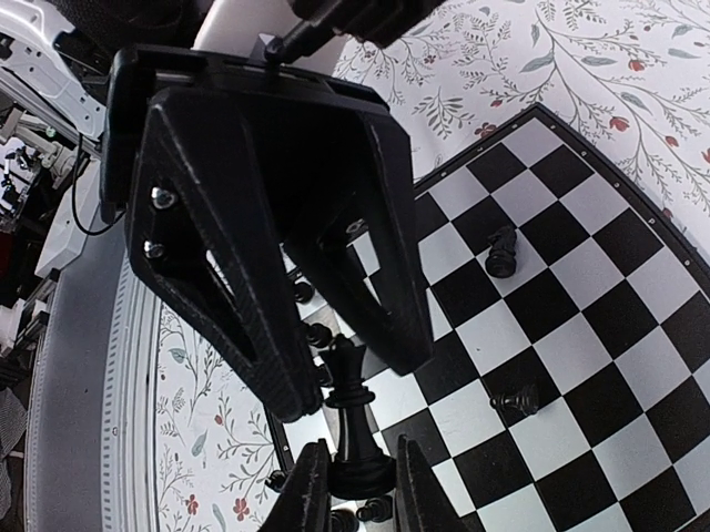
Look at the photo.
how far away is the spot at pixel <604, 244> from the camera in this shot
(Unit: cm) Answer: 17.9 cm, roughly.
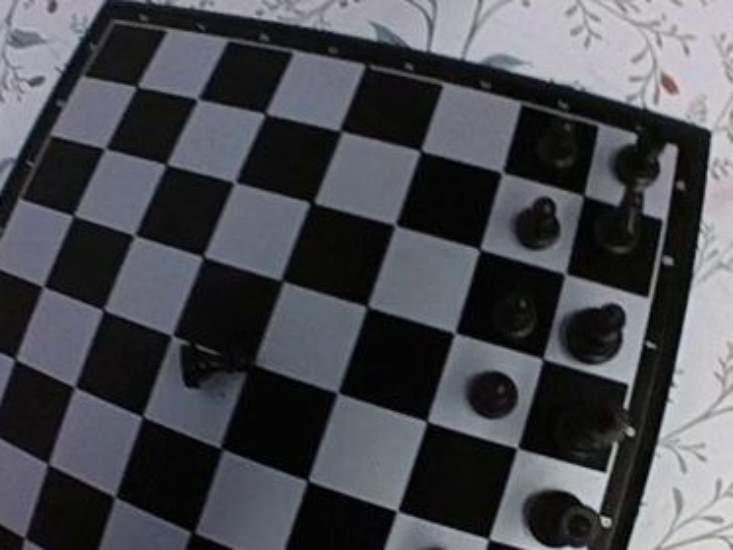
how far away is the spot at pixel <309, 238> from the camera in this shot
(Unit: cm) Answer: 24.3 cm, roughly.
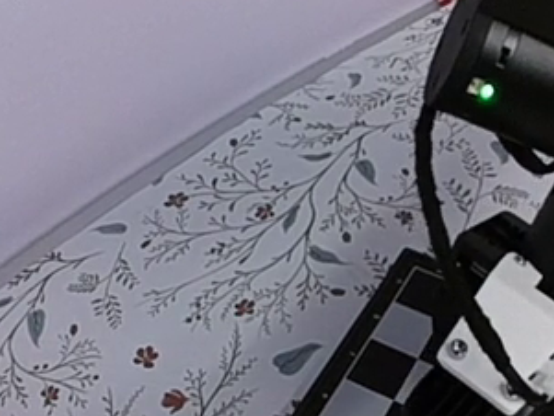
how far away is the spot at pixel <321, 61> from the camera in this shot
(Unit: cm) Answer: 62.7 cm, roughly.
